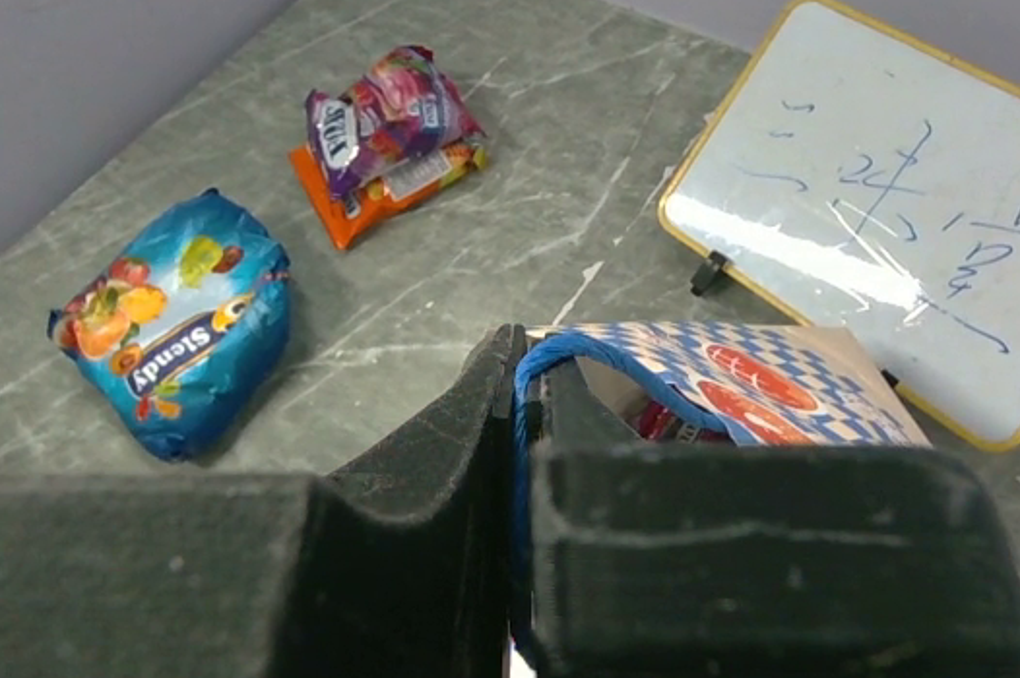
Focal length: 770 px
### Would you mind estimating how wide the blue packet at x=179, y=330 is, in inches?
6.6

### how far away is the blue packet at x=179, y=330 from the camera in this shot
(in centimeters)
58.0

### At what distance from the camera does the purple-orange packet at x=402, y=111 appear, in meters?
0.652

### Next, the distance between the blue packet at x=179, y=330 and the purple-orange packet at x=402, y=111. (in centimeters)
24.9

